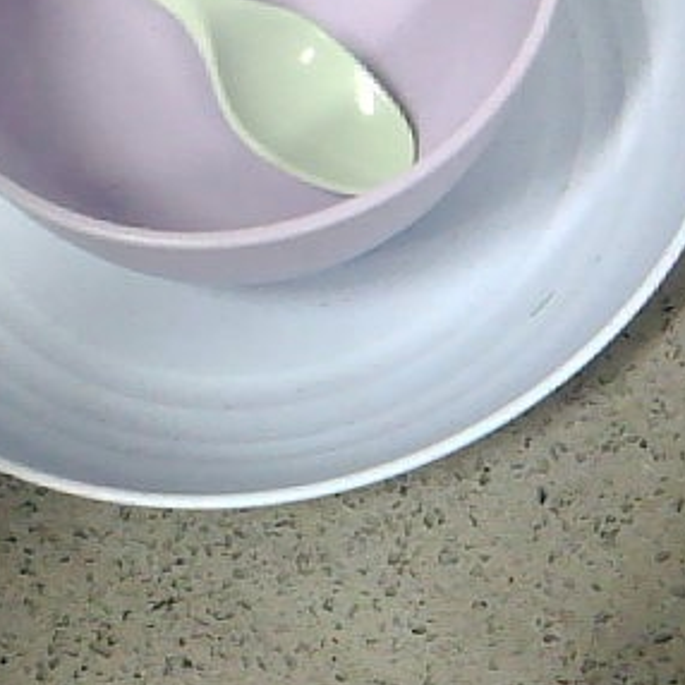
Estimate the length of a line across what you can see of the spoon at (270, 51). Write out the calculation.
Physical size: about 2.8 cm
Edges: (218, 98), (308, 19)
Apparent size = sqrt((308 - 218)^2 + (98 - 19)^2) = 120 px
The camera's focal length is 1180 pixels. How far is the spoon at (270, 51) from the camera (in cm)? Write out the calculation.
Distance = focal length * physical size / apparent size = 1180 * 2.8 / 120 = 27.5 cm
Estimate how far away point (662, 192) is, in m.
0.24
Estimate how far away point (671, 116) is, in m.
0.24
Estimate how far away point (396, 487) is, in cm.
25.2
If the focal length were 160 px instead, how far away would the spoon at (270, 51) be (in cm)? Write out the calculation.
Distance = focal length * physical size / apparent size = 160 * 2.8 / 120 = 3.7 cm
